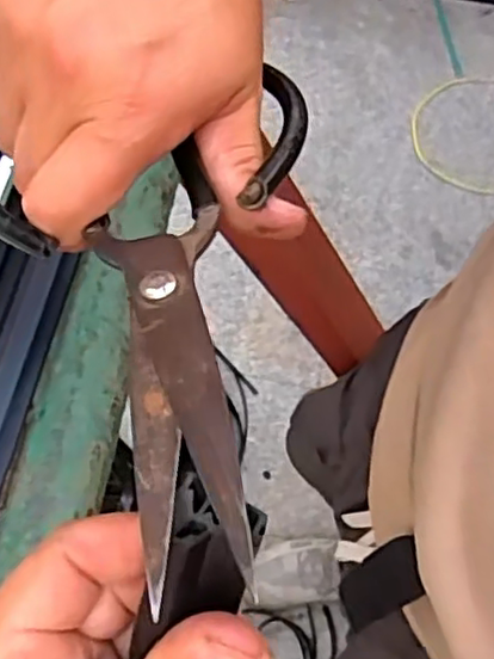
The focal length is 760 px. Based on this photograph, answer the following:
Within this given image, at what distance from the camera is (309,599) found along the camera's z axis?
1.345m

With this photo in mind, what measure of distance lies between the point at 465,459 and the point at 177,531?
0.204 meters

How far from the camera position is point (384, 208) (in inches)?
66.88

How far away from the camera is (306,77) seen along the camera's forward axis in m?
1.891

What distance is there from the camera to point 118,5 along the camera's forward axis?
248mm

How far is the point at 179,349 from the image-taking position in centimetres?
22.9

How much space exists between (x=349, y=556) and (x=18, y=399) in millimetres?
363

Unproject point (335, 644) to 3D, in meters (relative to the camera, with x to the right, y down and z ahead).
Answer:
(0.148, 0.546, 1.365)

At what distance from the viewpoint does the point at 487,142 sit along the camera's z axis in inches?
71.94

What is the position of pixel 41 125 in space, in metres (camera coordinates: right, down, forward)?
(-0.073, -0.072, 0.259)

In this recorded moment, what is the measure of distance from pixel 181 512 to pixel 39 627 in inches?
2.14

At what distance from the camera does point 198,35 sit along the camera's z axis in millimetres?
259

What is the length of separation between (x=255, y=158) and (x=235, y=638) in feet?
0.545

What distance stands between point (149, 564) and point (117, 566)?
1.30 inches

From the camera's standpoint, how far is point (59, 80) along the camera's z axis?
0.250m

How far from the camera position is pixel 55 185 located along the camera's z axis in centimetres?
25.4

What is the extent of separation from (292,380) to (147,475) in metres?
1.329

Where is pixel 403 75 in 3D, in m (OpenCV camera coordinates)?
(0.391, -0.648, 1.959)
